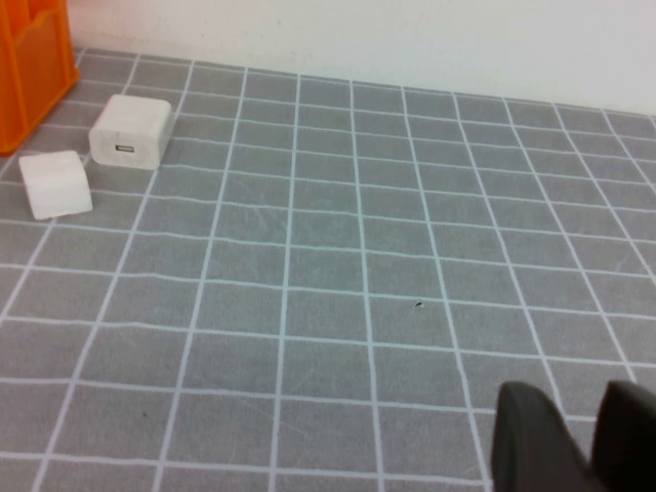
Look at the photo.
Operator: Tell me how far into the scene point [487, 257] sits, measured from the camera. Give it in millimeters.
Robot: 433mm.
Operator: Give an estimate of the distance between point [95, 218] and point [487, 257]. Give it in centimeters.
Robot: 26.4cm.
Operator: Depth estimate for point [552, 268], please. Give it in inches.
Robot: 17.1in.
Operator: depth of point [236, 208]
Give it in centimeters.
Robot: 43.5cm.
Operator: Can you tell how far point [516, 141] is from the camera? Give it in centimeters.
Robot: 56.2cm.
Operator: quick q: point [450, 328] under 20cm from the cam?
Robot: No.
